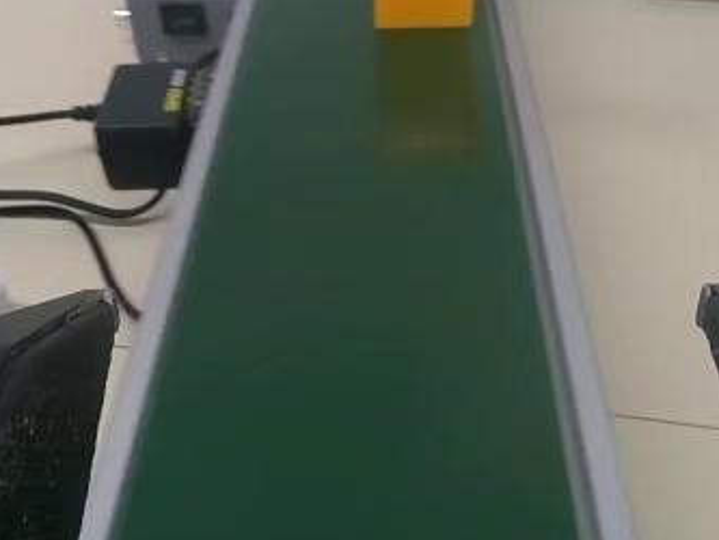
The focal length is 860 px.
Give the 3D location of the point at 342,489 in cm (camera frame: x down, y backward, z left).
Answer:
(4.1, -16.3, 0.3)

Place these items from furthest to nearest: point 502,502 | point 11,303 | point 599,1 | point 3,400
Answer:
1. point 599,1
2. point 11,303
3. point 502,502
4. point 3,400

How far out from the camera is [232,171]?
0.795 feet

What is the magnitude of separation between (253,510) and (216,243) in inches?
3.16

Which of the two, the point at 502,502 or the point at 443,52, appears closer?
the point at 502,502

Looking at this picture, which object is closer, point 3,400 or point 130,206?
point 3,400

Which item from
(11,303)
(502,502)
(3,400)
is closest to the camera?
(3,400)

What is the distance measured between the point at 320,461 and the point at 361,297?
4.7cm

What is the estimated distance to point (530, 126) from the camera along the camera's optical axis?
0.251 metres

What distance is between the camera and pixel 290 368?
186 mm

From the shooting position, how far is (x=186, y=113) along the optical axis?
1.091 feet

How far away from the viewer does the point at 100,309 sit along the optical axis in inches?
3.82

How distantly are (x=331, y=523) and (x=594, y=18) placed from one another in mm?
377

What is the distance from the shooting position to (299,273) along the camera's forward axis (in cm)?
20.9

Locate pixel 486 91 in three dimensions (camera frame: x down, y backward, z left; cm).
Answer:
(-5.6, -26.7, -4.0)

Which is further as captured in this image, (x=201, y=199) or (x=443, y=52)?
(x=443, y=52)

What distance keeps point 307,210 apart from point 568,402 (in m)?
0.088

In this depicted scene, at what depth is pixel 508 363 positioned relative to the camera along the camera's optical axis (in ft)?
0.604

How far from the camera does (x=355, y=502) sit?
0.528ft

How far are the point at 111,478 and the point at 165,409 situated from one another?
19 mm

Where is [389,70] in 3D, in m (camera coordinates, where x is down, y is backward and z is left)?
(-0.066, -0.281, -0.010)

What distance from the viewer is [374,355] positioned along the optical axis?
18.8cm

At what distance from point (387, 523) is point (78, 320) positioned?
87 millimetres
